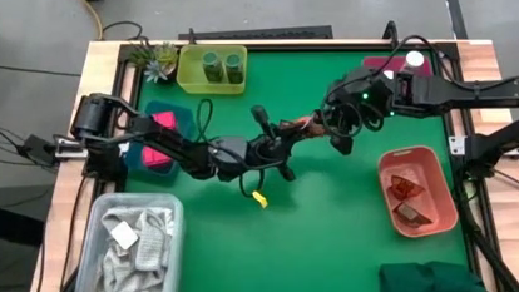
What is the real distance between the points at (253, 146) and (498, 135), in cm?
52.2
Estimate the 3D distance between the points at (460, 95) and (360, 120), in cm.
20.1
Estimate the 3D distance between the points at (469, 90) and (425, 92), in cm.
7.3
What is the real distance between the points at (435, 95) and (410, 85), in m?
0.050
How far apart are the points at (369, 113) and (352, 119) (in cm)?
4.2
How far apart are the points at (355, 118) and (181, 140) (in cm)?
35.5
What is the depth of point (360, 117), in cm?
81.4
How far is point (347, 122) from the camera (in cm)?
83.6
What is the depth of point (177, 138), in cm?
78.4
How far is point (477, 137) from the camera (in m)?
0.903
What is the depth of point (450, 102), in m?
0.712
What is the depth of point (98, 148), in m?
0.801
